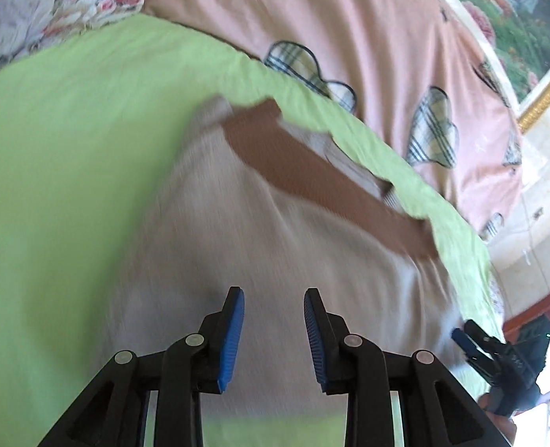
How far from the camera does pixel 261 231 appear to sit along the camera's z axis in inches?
7.09

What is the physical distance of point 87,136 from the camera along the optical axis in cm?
14.7

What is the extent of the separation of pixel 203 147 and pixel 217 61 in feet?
0.67

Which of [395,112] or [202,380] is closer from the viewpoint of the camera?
[202,380]

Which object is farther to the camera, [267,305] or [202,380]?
[267,305]

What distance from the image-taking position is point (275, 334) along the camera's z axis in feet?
0.51

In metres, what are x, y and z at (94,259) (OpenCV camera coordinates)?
(-0.109, 0.020, 0.116)

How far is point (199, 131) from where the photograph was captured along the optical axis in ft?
0.62

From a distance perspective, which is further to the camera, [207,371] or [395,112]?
[395,112]

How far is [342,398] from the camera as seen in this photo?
0.512 ft

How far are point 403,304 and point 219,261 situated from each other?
0.20m

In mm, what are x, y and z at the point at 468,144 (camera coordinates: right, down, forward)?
(505, -211, 462)

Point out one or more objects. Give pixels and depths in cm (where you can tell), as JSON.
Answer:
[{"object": "beige knit sweater", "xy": [262, 251], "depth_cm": 17.2}, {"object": "green sheet", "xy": [62, 172]}]

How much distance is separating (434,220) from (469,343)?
0.33m

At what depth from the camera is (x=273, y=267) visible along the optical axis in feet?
0.56

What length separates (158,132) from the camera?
0.19 metres

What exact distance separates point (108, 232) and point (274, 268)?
117 mm

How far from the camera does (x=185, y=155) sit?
16.5cm
